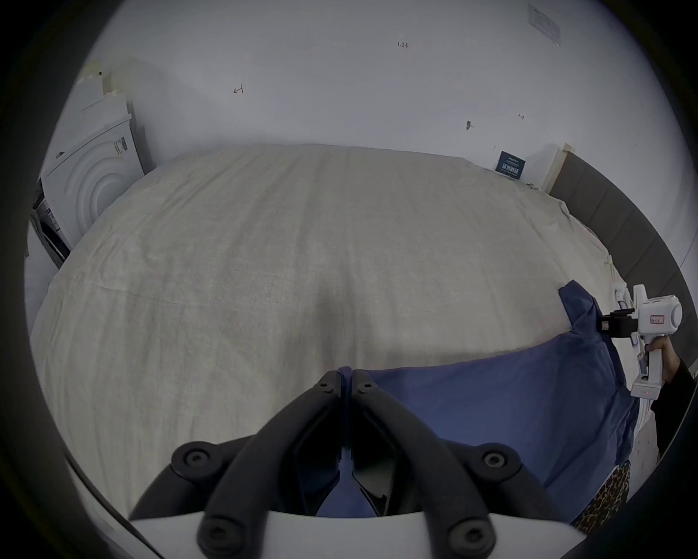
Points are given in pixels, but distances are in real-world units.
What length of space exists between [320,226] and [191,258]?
21.7cm

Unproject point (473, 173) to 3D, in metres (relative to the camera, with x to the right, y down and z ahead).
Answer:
(0.475, -0.407, 0.651)

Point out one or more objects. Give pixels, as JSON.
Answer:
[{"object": "white appliance", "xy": [92, 181]}]

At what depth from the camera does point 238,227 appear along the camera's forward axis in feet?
1.053

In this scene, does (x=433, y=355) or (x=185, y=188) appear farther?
(x=185, y=188)

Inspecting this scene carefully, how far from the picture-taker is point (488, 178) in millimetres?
642

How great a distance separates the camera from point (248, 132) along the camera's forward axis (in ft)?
2.327

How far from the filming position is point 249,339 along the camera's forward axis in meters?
0.207

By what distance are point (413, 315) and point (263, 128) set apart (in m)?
0.941

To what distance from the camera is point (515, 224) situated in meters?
0.426

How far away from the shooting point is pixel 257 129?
2.315ft

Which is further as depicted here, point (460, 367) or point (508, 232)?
point (508, 232)

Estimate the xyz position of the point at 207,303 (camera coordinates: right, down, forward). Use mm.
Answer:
(-179, 30, 227)

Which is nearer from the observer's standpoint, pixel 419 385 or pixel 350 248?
pixel 419 385

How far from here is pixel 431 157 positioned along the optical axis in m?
0.711

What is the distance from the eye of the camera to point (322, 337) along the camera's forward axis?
0.217 meters

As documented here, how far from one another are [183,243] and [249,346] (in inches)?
9.57

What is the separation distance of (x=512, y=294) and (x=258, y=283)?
381 mm
